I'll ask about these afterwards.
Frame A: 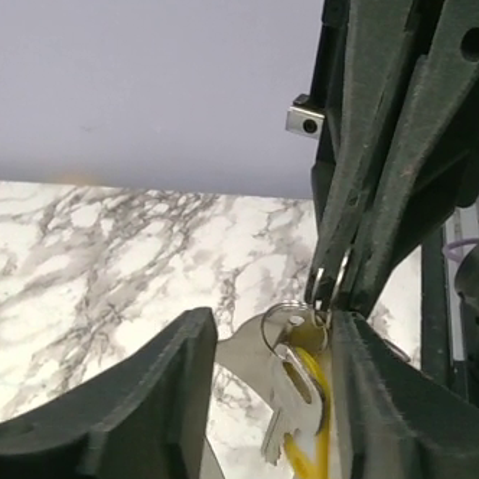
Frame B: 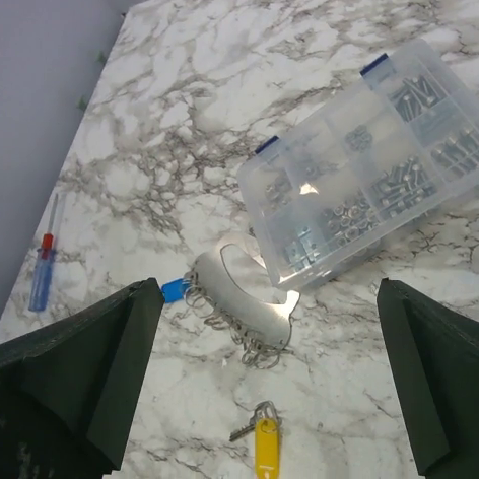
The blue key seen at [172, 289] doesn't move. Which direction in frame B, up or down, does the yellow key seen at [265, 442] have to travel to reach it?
up
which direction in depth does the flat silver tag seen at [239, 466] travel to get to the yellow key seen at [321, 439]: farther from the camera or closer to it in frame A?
closer
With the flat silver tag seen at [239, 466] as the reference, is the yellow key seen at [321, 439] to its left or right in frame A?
right
